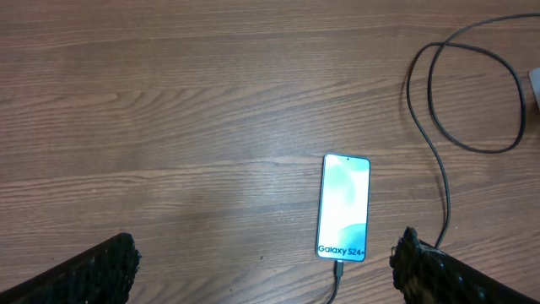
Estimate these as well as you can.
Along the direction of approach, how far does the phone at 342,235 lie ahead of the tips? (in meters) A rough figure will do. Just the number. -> 0.25
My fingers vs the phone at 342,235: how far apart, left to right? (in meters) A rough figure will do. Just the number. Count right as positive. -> 0.11
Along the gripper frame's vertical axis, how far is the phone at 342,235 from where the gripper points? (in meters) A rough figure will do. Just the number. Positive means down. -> 0.22
